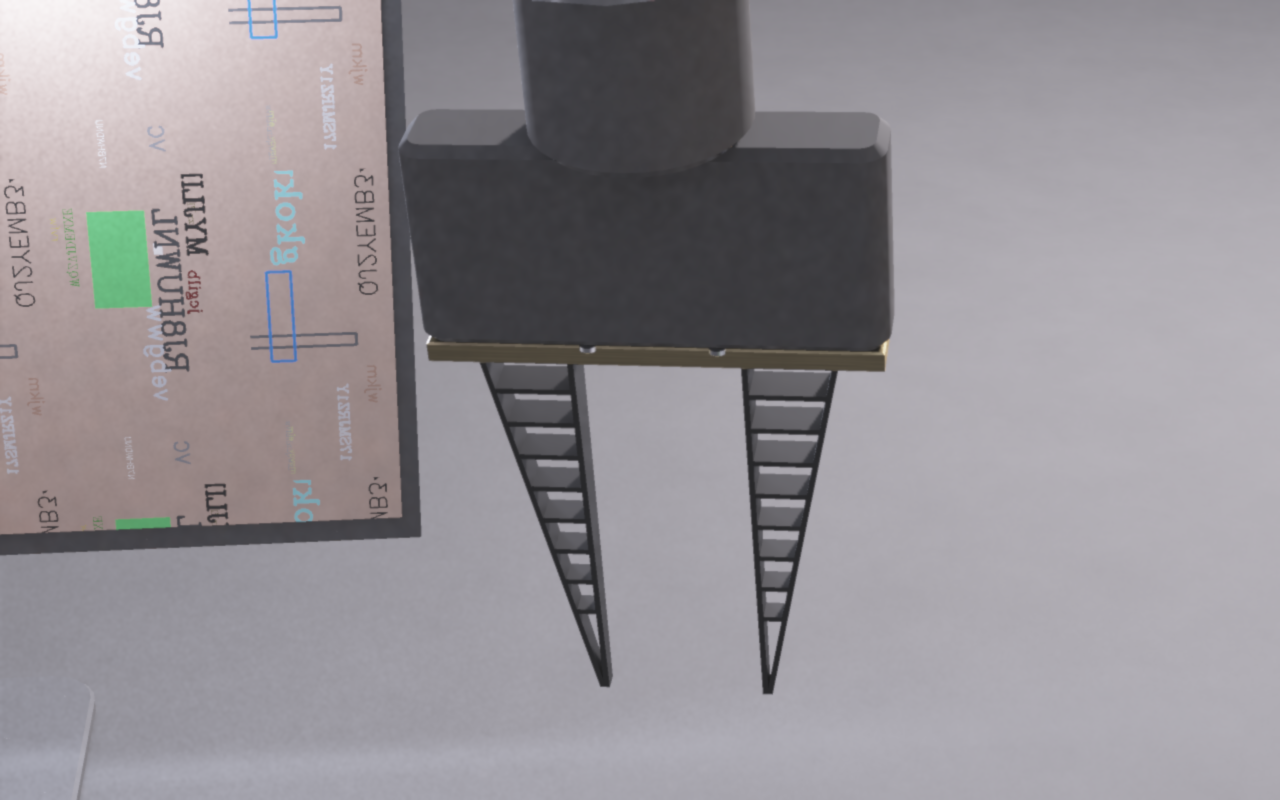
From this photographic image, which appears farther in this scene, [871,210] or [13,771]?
[13,771]

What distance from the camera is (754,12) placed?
248.0cm

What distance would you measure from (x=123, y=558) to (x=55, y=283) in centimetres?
35.3

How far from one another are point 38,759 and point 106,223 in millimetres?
288

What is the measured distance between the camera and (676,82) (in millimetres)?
597

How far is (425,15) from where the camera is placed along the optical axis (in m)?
2.468

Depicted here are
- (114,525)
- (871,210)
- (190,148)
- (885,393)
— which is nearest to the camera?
(871,210)

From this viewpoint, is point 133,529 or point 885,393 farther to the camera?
point 885,393

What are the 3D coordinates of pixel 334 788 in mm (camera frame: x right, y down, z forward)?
(-150, 190, 1245)

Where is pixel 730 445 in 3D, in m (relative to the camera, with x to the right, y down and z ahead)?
(0.057, 0.029, 1.597)

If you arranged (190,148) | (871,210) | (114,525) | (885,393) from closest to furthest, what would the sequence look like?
(871,210), (190,148), (114,525), (885,393)

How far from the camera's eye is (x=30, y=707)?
1293 millimetres

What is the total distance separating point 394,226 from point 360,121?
0.052 m

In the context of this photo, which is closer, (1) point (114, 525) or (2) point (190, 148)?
(2) point (190, 148)

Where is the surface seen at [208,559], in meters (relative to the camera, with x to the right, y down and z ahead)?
(-0.248, 0.092, 1.459)

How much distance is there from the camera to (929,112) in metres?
2.200

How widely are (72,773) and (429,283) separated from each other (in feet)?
2.161

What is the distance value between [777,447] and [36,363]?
56.5 cm

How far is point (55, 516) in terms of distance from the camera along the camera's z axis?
3.895ft

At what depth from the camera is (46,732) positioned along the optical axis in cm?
127.2

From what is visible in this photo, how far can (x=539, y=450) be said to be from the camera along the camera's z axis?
2.267 feet

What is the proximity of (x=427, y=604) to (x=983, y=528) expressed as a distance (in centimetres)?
33.3

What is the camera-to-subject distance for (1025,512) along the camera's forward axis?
151.4cm
